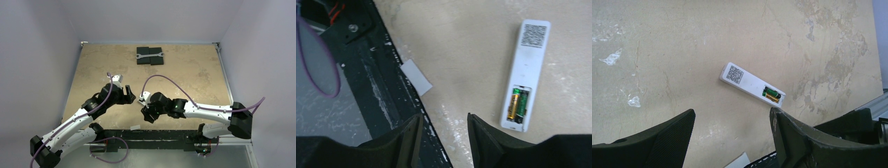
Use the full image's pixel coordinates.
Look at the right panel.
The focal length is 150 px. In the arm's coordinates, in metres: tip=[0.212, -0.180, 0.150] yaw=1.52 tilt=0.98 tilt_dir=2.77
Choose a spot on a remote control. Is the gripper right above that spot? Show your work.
Remote control: pixel (750, 84)
Where the gripper would land: (704, 103)
Offset right in the image: about 0.083 m
Offset up in the image: about 0.036 m
Image right, in the arm's axes = (cos(yaw), sin(yaw)) = (cos(1.52), sin(1.52)) = (0.051, 0.999)
Image up, in the arm's axes = (-sin(yaw), cos(yaw)) = (-0.999, 0.051)
Move = offset right * image right + offset up * image up = 0.083 * (0.051, 0.999) + 0.036 * (-0.999, 0.051) = (-0.032, 0.085) m
Target = tip + move = (0.212, -0.180) + (-0.032, 0.085) = (0.180, -0.095) m
Length of the move = sqrt((-0.032)^2 + 0.085^2) = 0.091 m
Lined up (within 0.02 m)? 0.091 >= 0.02, so no
